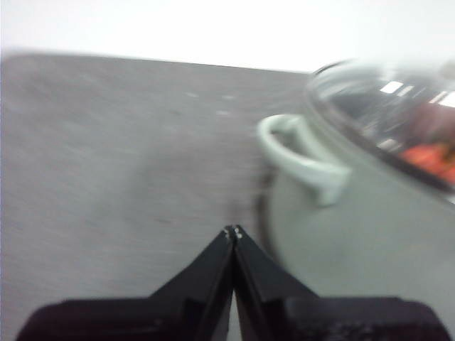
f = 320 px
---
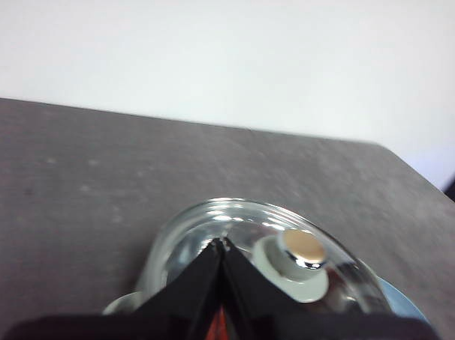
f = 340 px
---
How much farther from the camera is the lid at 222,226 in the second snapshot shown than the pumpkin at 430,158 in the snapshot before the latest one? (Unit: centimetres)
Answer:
12.2 centimeters
